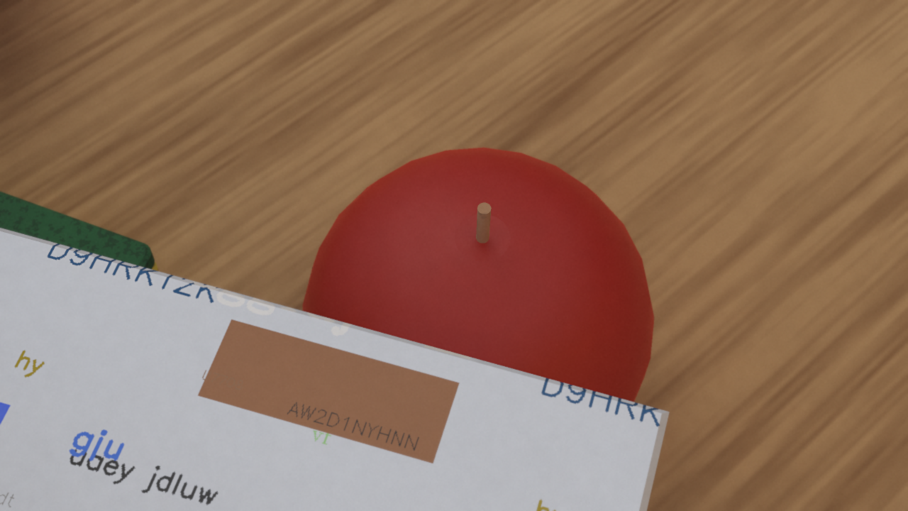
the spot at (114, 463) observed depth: 5.1 inches
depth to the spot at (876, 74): 13.6 inches
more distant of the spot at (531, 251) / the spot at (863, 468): the spot at (863, 468)
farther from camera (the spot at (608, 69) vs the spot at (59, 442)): the spot at (608, 69)
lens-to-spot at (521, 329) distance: 9.1 inches
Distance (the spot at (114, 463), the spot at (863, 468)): 8.1 inches
